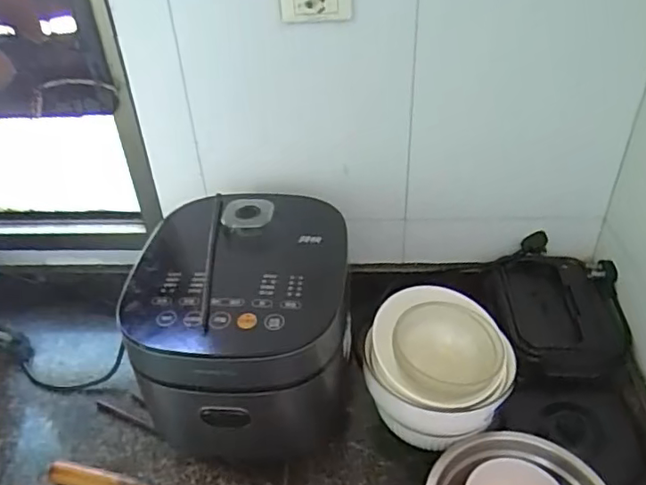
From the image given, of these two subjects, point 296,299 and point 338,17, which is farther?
point 338,17

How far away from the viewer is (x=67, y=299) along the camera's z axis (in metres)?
0.933

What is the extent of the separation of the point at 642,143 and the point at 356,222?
0.406 m

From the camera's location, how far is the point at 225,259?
710mm

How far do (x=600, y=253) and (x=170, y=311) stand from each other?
62.4 centimetres

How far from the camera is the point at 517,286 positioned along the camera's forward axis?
2.633ft

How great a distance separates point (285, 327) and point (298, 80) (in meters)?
0.422

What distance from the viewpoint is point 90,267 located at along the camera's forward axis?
36.25 inches

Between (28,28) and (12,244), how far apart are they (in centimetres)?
35.5

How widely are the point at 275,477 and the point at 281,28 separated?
0.551m

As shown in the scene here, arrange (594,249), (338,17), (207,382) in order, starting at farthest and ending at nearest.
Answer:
(594,249), (338,17), (207,382)

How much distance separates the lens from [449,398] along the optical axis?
603 mm

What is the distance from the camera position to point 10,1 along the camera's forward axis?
2.163 feet

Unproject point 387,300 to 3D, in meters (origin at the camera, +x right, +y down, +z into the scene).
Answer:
(0.077, 0.070, 0.683)

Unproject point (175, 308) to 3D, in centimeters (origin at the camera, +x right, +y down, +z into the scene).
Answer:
(-15.5, 7.0, 60.3)

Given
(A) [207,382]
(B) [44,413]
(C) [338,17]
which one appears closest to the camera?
(A) [207,382]

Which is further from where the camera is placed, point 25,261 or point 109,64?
point 25,261

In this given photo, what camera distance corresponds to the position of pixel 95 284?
3.059 ft

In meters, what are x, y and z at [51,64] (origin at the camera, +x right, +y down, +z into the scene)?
(-0.349, -0.228, 0.734)

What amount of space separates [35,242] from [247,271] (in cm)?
39.4

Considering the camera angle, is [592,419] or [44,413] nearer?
[592,419]

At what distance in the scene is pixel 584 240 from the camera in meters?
0.848

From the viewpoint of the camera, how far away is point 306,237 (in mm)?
689
